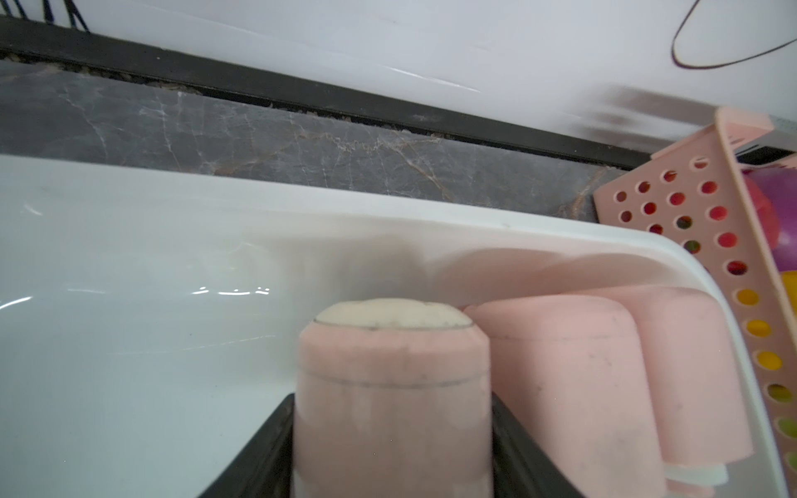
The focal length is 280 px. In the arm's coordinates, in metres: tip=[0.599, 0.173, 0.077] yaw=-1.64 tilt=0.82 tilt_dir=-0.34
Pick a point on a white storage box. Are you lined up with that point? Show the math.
White storage box: pixel (130, 302)
Where the gripper would land if lowered straight down: (391, 406)
Gap right in the image ≈ -0.105 m
Gap up in the image ≈ 0.034 m
Image right, in the arm's axes = (cos(yaw), sin(yaw)) = (cos(-1.64), sin(-1.64)) = (-0.069, -0.998)
Image up, in the arm's axes = (-sin(yaw), cos(yaw)) = (0.998, -0.069)
Move = gap right * image right + gap up * image up = -0.105 * (-0.069, -0.998) + 0.034 * (0.998, -0.069) = (0.041, 0.102) m
New position = tip + move = (0.599, 0.173) + (0.041, 0.102) = (0.640, 0.275) m
Distance to move = sqrt(0.041^2 + 0.102^2) = 0.110 m
Lined up (within 0.02 m)? 0.110 >= 0.02, so no
